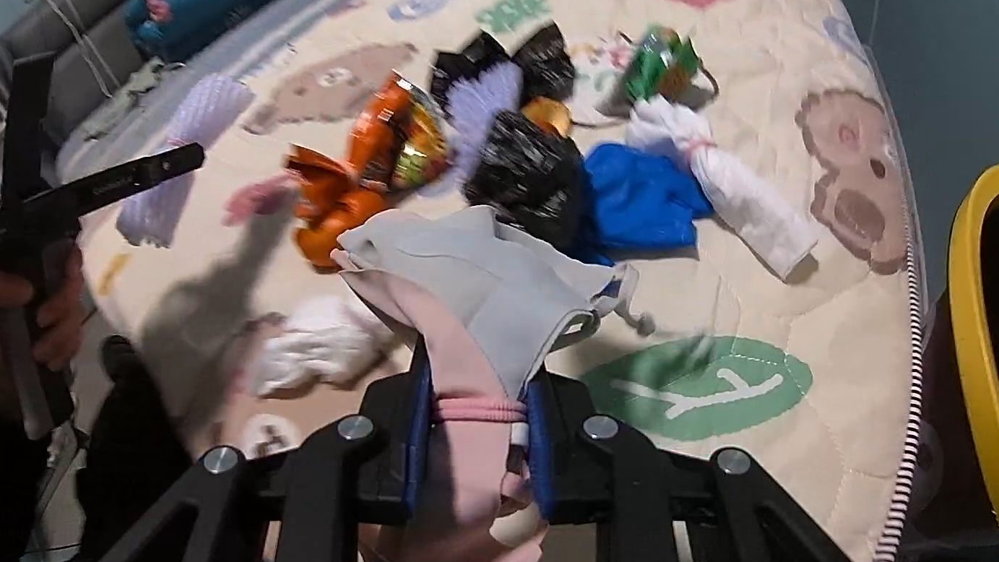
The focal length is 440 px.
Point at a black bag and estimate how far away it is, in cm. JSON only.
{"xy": [529, 173], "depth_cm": 20.0}
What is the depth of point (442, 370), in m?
0.108
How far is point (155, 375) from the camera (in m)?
0.261
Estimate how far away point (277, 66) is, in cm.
63.8
